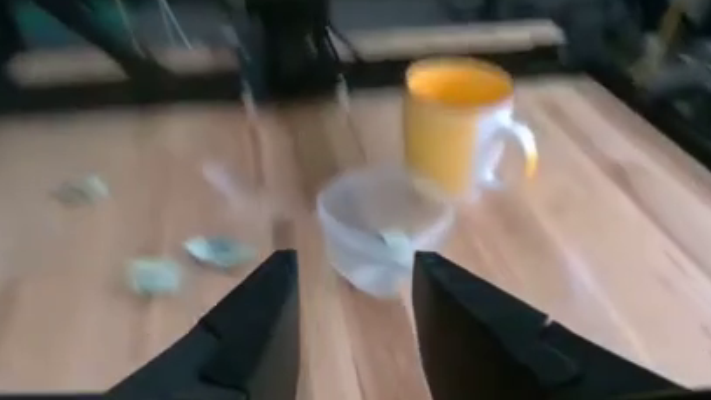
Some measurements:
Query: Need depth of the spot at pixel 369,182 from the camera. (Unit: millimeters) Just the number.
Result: 427
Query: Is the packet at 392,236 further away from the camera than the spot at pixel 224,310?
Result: Yes.
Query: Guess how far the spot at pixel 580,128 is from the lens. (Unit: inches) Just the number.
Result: 24.2
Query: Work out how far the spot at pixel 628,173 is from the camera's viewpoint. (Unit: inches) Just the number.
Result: 21.3
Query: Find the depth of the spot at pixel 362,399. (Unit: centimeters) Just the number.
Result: 33.7
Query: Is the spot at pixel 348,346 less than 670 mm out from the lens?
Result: Yes.
